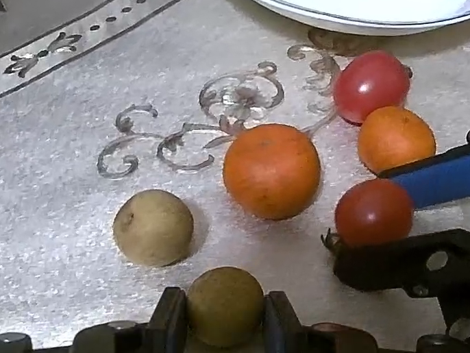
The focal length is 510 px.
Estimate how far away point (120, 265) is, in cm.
17.8
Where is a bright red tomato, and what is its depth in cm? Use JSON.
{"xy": [372, 86], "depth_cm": 19.7}
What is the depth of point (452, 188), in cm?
16.4
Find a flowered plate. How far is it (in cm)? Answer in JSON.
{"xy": [440, 2], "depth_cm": 25.1}
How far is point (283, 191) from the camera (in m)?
0.174
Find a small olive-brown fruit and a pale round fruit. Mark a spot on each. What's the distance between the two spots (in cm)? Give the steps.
Small olive-brown fruit: pixel (225, 306), depth ≈ 14.7 cm
Pale round fruit: pixel (153, 227), depth ≈ 16.2 cm
Gap across the image ≈ 3.2 cm
Depth gap = 16.2 - 14.7 = 1.5 cm
Distance = sqrt(gap across the image^2 + depth gap^2) = sqrt(3.2^2 + 1.5^2) = 3.5 cm
